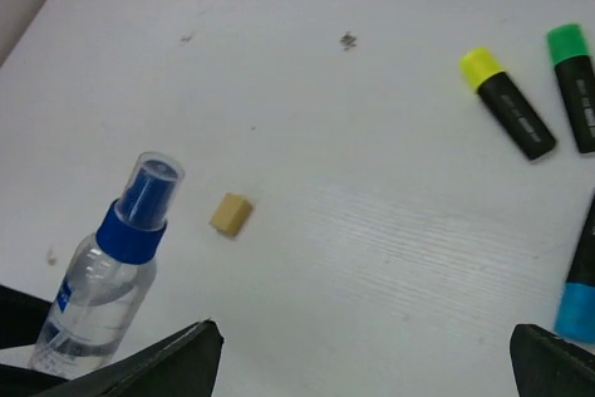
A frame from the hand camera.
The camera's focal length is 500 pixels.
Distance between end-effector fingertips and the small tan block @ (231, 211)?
294 mm
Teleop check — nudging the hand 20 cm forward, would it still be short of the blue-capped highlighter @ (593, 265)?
nope
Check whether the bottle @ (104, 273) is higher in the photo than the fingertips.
yep
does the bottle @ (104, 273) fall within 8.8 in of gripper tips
yep
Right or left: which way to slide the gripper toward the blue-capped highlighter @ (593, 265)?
right
